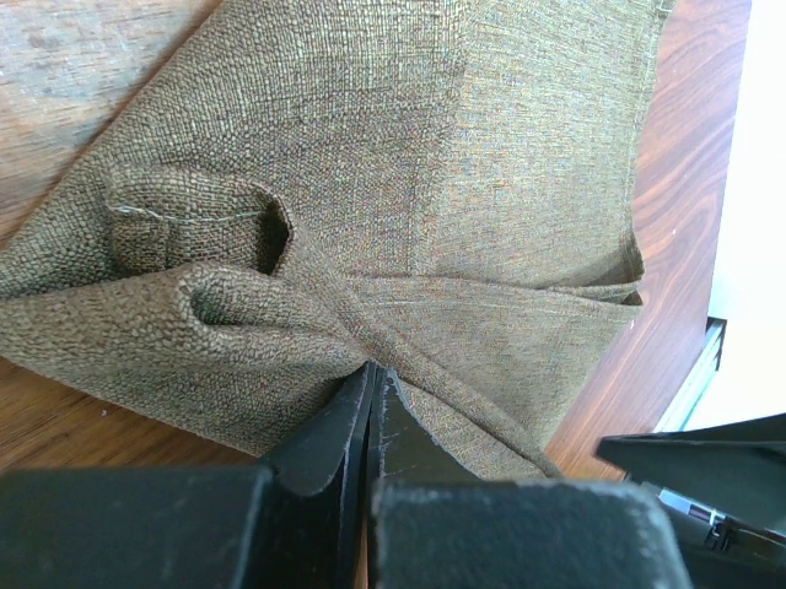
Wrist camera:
Prompt: Left/right offset of the thin olive-brown cloth napkin near <345, 183> with respect to the end effector (m)? Use signs: + is right.
Response: -0.007

Prompt: How far ahead along the tool axis is the thin olive-brown cloth napkin near <345, 183> from the TCP (m)?
Response: 0.034

